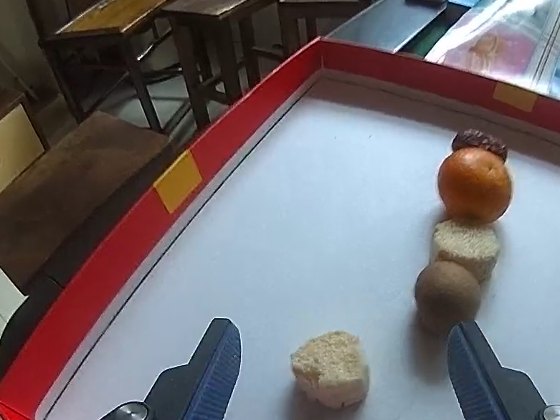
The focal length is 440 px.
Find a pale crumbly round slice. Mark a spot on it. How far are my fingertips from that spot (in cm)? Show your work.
Where the fingertips would meet: pixel (341, 340), depth ~ 13.1 cm
Pale crumbly round slice: pixel (330, 366), depth ~ 13.4 cm
Forward = object depth - fingertip depth = 13.4 - 13.1 = 0.3 cm
Right of the fingertips ~ -0.4 cm
Down from the fingertips ~ 1.0 cm
Total distance = sqrt(forward**2 + right**2 + down**2) = sqrt(0.3**2 + (-0.4)**2 + 1.0**2) = 1.1 cm
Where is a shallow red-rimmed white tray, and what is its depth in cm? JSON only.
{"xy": [294, 221], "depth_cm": 19.7}
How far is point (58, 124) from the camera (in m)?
1.402
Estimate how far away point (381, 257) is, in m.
0.183
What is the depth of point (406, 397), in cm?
14.3
